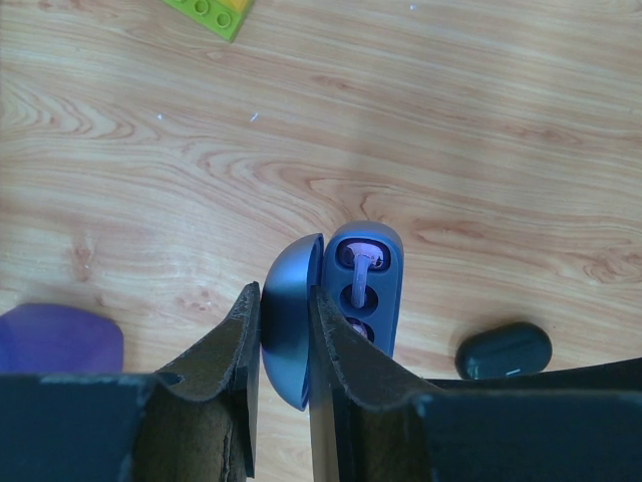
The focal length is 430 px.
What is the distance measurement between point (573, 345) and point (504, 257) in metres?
0.09

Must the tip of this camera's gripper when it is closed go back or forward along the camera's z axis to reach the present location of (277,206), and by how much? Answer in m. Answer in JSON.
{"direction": "forward", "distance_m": 0.155}

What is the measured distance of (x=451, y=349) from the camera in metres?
0.33

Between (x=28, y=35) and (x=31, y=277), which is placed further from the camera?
(x=31, y=277)

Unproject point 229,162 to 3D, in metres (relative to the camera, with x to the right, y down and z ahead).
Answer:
(-0.064, -0.054, 0.297)

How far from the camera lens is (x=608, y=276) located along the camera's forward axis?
0.33 m

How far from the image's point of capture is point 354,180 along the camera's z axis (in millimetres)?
304

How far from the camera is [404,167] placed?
30.5cm

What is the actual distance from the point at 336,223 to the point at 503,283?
5.07 inches

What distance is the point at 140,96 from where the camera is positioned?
11.26 inches

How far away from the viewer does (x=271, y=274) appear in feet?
0.44

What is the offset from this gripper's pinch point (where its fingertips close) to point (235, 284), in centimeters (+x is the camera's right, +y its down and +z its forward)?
(-5.0, 1.3, 16.2)

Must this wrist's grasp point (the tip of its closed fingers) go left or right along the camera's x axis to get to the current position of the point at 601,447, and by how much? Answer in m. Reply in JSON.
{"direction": "right", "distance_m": 0.033}

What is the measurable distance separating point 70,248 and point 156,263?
0.06 m

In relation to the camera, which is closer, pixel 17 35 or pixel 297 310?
pixel 297 310

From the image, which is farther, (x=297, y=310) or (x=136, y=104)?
(x=136, y=104)

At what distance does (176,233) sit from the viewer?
30.2 cm

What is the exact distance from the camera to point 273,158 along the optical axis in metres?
0.30

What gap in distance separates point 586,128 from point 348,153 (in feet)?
0.54

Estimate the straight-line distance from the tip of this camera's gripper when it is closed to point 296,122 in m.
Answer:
0.18

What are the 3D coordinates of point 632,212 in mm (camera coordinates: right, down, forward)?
(219, -20, 320)

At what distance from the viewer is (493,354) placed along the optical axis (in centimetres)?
30.6

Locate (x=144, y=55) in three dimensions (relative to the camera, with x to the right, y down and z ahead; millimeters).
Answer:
(-118, -124, 282)

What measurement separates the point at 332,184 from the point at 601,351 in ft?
0.78

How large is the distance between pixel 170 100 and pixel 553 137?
26.3 centimetres
